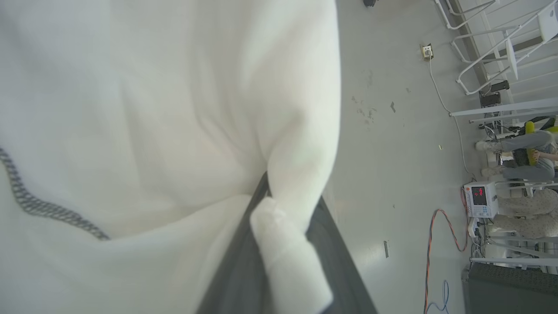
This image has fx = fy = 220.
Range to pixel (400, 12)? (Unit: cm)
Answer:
134.5 centimetres
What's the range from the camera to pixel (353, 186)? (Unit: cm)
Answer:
83.0 centimetres
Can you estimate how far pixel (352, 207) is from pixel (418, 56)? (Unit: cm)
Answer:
121.2 centimetres
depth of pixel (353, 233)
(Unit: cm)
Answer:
79.1 centimetres
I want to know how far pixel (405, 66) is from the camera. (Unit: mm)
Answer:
1260 millimetres
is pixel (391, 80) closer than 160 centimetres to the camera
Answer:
yep
